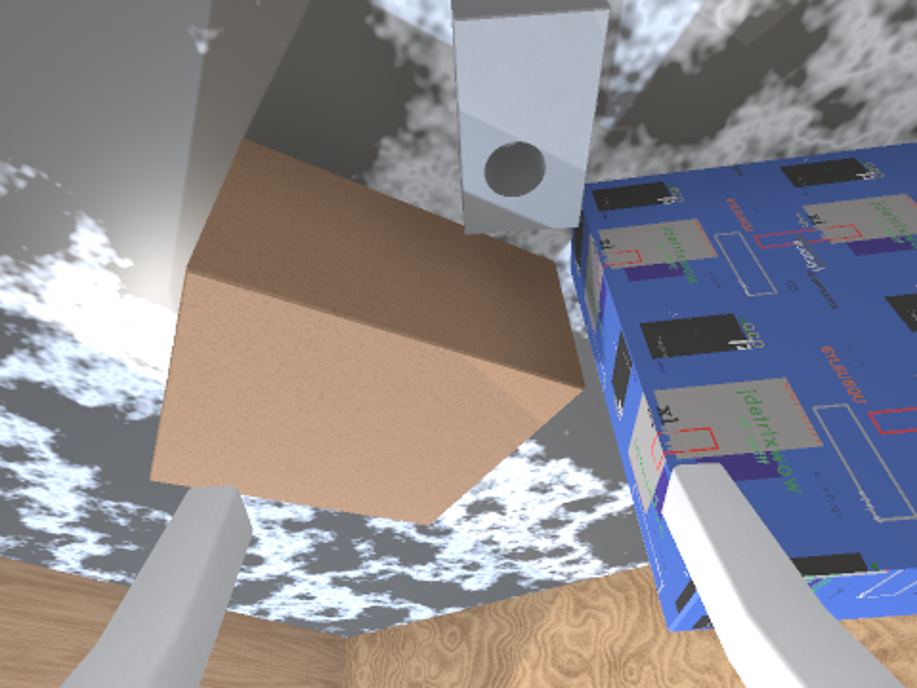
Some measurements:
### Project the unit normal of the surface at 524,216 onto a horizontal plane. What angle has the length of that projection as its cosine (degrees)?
90

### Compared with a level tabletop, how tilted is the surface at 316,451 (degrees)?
0

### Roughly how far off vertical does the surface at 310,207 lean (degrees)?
0

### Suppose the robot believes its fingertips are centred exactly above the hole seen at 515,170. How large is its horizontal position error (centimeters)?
2.3

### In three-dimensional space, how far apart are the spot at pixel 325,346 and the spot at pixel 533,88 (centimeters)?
9.9

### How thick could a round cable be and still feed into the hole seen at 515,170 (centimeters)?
2.0

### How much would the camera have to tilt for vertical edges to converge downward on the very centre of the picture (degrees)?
49

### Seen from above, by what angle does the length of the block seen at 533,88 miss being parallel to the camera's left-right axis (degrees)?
87

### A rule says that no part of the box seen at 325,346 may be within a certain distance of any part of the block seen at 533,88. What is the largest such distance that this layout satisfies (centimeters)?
1.6

